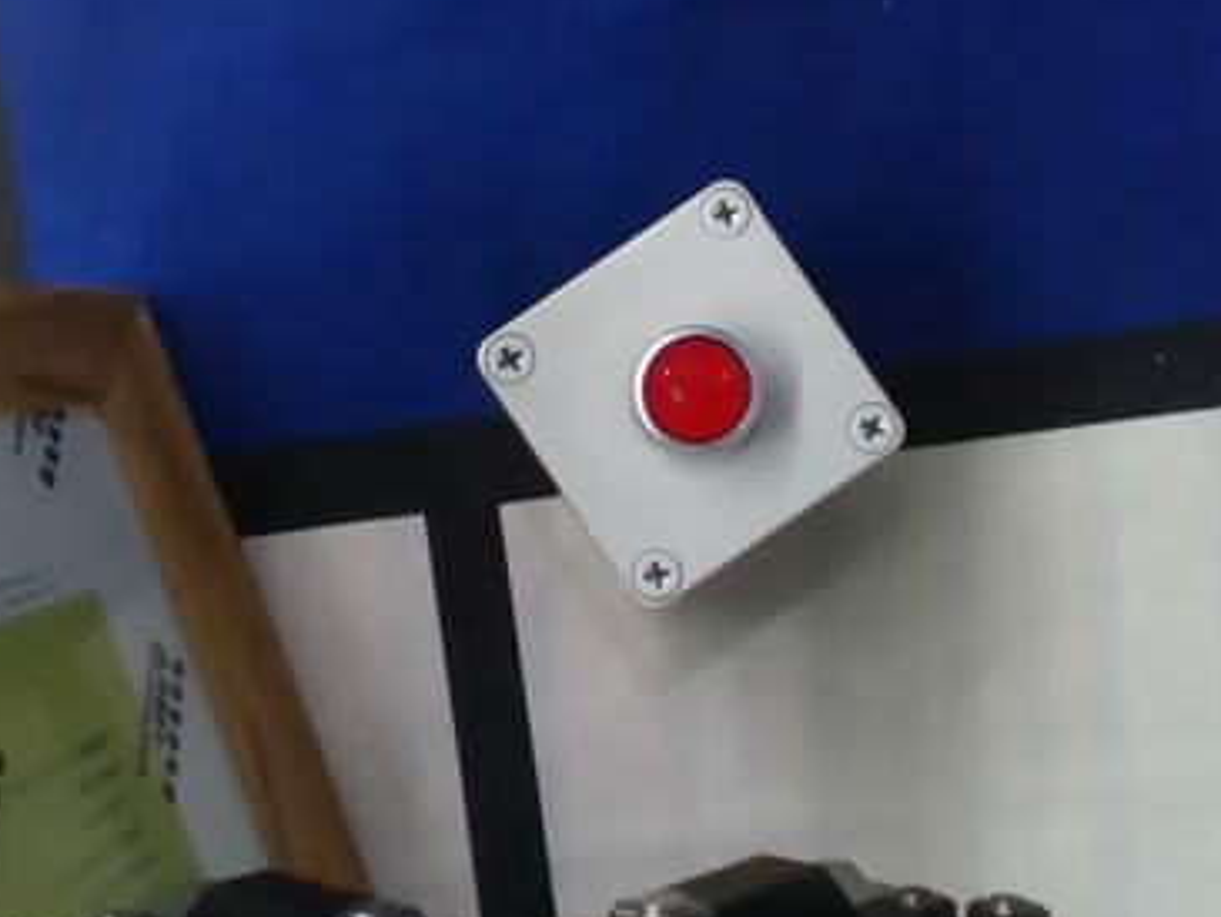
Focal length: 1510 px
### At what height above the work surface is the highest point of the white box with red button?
~9.5 centimetres

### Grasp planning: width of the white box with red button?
~7.3 centimetres

